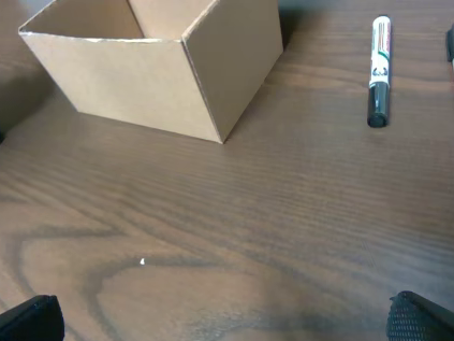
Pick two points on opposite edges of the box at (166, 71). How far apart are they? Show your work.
Real span ≈ 21.2 cm
Edge pixels: (48, 71), (268, 71)
Span in pixels = 268 - 48 = 220 px
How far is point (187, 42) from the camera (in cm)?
22.3
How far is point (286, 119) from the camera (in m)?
0.296
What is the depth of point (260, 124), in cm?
30.1
